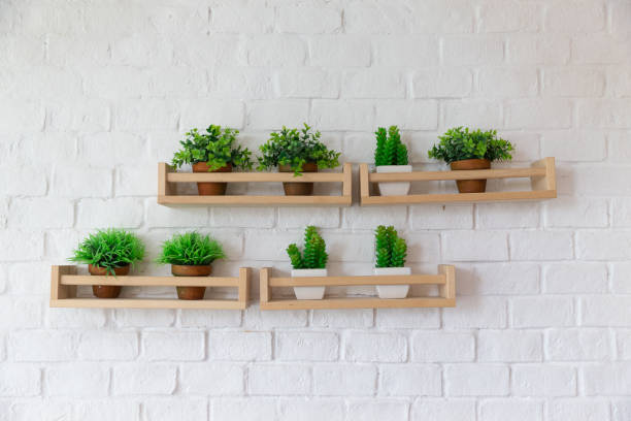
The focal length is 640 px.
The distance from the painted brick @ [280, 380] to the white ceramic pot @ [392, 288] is 0.3 m.
